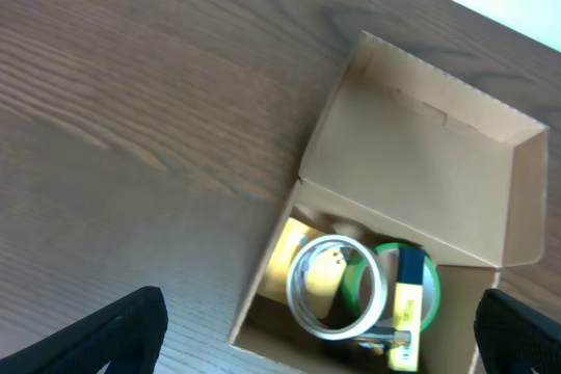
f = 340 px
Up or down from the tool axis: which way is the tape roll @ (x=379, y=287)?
down
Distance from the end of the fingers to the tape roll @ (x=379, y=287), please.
0.182 meters
